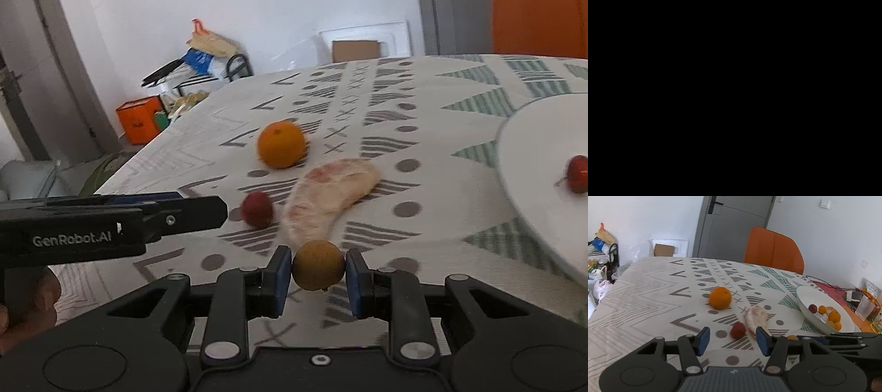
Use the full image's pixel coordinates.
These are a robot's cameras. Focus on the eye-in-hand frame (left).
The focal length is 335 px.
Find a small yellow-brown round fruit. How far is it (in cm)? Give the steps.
Pixel: (318, 265)
Endpoints: (318, 240), (318, 290)
Span in the image = 290 − 240 = 50 px
Real span ≈ 1.9 cm
Distance = focal length × real span / span in the image = 335 × 1.9 / 50 = 12.7 cm
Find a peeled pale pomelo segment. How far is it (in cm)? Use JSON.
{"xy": [329, 197], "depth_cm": 21.6}
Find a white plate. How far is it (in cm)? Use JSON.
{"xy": [535, 130], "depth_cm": 20.1}
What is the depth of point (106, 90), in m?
2.184
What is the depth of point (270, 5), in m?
1.606
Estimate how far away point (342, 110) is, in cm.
34.4
